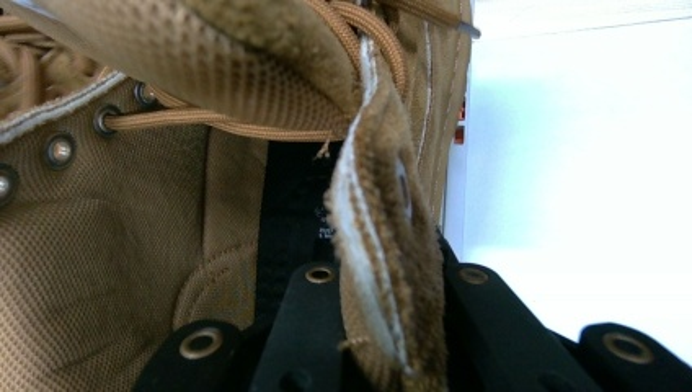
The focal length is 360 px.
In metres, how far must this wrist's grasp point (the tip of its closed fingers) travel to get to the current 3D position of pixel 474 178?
0.254

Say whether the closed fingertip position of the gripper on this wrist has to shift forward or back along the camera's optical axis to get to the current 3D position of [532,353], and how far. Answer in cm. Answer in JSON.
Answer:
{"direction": "back", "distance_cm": 5.8}

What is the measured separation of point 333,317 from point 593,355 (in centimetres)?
4.4

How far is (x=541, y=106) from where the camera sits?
1.059 ft

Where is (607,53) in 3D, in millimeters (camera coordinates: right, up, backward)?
(231, 125, -309)

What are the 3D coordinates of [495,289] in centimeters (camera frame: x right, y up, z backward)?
(3.0, -1.9, -7.1)

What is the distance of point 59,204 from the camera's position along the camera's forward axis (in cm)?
7.1

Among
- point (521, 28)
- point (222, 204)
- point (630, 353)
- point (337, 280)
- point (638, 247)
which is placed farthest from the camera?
point (521, 28)

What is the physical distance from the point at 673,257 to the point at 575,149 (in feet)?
0.379

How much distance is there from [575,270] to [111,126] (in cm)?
35.4

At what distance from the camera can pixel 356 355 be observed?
0.060 meters

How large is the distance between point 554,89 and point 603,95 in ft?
0.129

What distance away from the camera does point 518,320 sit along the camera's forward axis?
2.45 inches

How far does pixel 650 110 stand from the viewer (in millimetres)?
299

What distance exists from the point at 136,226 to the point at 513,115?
329 mm

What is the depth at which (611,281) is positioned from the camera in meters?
0.303

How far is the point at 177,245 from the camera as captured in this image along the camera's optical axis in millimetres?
107

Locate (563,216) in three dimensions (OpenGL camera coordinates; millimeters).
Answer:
(195, -19, -314)

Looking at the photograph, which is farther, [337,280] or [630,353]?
[337,280]

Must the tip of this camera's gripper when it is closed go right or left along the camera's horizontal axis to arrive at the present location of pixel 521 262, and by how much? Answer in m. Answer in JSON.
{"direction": "right", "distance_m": 0.153}

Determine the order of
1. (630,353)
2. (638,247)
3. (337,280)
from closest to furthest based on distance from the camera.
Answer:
(630,353), (337,280), (638,247)

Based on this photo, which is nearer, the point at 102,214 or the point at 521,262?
the point at 102,214

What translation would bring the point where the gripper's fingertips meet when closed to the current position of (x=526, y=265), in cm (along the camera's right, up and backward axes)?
(15.6, -5.7, -21.0)

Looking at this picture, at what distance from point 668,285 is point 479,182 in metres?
0.171

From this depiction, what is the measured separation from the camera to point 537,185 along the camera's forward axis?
1.055ft

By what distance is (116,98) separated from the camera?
0.083 m

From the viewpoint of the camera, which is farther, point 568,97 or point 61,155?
point 568,97
